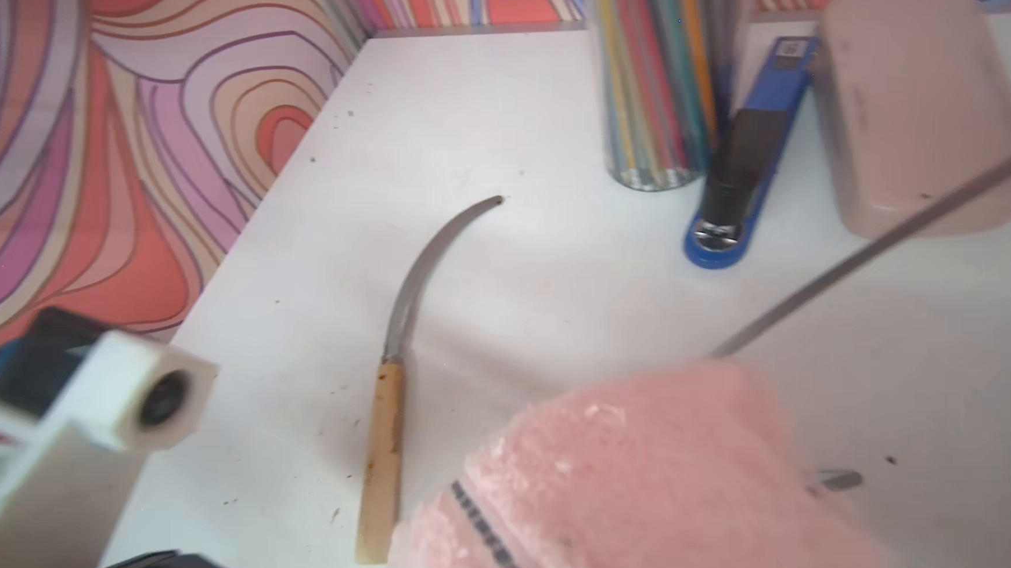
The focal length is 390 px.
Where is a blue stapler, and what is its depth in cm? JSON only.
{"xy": [743, 162], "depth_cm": 21.7}
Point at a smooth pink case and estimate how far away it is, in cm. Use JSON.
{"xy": [919, 102], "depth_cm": 21.7}
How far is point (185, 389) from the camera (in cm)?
14.2
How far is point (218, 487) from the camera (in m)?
0.352
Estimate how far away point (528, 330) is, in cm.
29.1
